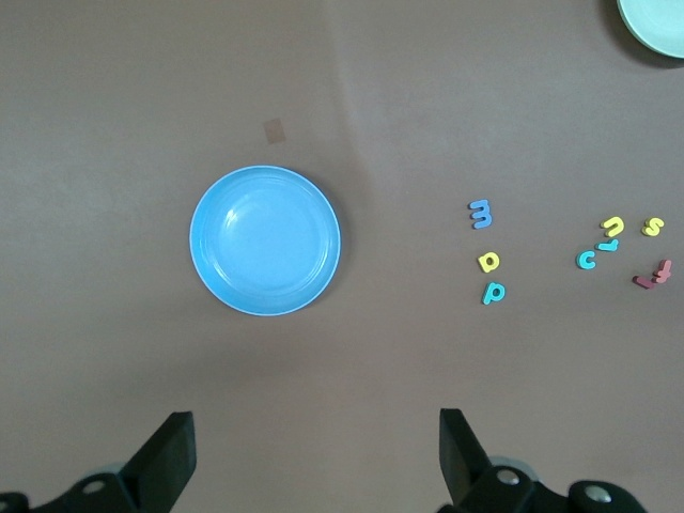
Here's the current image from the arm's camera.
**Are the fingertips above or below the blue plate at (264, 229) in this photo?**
In the photo, the fingertips are below the blue plate at (264, 229).

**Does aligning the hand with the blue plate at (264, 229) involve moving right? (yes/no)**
No

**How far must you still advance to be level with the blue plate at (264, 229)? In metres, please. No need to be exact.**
0.40 m ahead.

